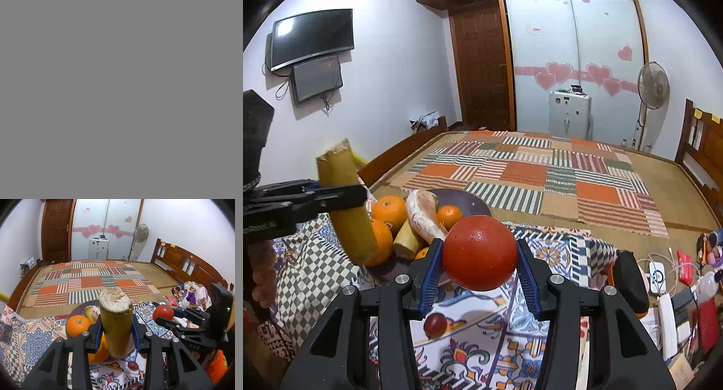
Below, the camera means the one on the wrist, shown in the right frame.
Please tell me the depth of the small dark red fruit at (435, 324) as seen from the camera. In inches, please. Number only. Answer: 5.8
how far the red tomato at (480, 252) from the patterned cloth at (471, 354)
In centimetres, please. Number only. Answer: 12.4
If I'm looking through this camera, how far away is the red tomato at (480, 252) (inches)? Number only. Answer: 3.8
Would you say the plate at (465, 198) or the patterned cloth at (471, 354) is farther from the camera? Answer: plate
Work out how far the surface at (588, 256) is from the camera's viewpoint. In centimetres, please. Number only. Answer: 20.1
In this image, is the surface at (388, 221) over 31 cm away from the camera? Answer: no
